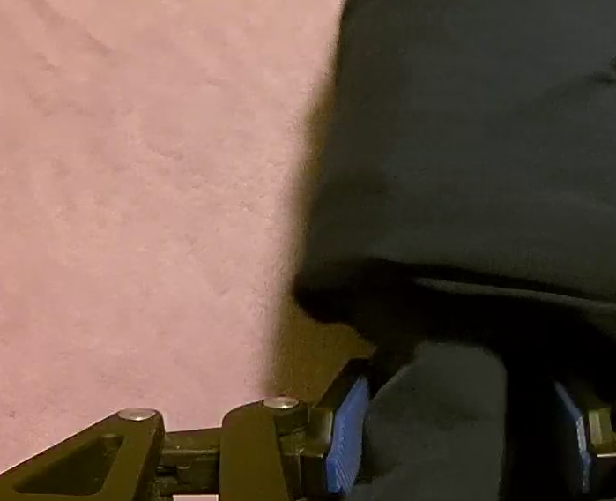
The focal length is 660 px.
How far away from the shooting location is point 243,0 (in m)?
0.297

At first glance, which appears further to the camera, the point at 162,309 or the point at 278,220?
the point at 278,220

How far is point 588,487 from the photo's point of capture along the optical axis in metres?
0.092

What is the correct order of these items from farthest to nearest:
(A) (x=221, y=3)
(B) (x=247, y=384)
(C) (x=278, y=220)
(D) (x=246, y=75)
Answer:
(A) (x=221, y=3), (D) (x=246, y=75), (C) (x=278, y=220), (B) (x=247, y=384)

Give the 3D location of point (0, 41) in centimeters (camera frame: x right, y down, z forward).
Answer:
(-14.3, -8.9, 26.6)

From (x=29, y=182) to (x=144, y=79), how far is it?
6.6cm

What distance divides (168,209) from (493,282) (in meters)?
0.123

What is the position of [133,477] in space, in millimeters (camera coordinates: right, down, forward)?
(-24, 30, 84)

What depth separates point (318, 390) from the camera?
180 millimetres

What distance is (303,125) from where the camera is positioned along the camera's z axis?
245 millimetres

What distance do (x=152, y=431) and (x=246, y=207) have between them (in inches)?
5.05

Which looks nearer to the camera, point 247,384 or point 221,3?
point 247,384

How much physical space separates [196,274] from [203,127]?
2.59 inches

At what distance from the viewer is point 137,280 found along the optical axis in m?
0.197

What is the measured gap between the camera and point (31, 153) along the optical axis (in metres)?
0.226

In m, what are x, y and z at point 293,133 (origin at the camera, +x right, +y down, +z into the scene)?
(-0.006, -0.043, 0.242)

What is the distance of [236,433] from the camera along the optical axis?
0.323 feet

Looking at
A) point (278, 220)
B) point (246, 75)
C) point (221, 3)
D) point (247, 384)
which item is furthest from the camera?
point (221, 3)

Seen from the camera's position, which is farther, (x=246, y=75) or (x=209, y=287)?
(x=246, y=75)

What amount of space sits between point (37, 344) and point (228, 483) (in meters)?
0.117

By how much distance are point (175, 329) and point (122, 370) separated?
0.79 inches

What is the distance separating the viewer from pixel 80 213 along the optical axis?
21.1cm

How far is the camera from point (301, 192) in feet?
0.736
